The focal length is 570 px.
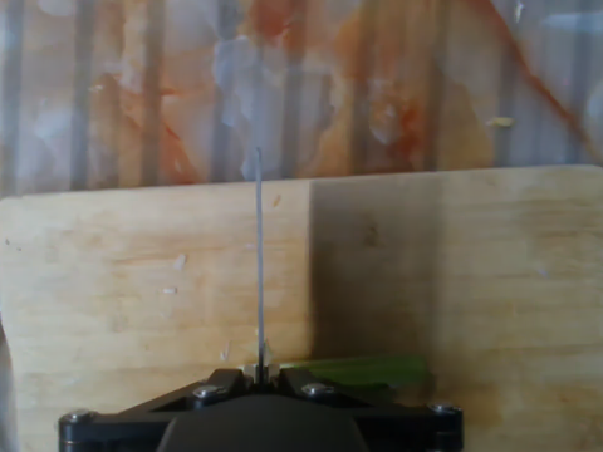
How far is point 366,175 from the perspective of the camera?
30.5 cm

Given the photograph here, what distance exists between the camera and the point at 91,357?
0.301 metres

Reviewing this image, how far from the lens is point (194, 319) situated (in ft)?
0.991

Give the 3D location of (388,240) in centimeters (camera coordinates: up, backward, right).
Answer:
(-0.8, -30.5, 4.6)

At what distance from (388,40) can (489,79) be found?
0.060m

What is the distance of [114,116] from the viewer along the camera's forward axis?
1.028 feet

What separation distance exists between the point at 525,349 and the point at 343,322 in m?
0.098

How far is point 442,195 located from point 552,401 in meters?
0.125

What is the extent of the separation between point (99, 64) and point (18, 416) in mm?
198

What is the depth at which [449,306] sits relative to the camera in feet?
1.008

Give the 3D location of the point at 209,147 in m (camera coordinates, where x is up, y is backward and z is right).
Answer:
(0.044, -0.316, -0.052)

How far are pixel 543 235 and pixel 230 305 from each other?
170mm

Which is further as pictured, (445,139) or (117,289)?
(445,139)

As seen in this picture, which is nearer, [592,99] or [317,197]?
[317,197]

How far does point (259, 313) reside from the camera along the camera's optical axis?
0.298 m

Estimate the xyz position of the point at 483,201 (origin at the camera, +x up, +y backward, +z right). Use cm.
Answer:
(1.3, -30.5, 9.6)

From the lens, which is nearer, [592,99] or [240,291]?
[240,291]

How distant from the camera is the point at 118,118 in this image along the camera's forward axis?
0.313 m

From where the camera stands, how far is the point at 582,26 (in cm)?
32.1

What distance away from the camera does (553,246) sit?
1.009 ft

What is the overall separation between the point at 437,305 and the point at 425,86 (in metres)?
0.121
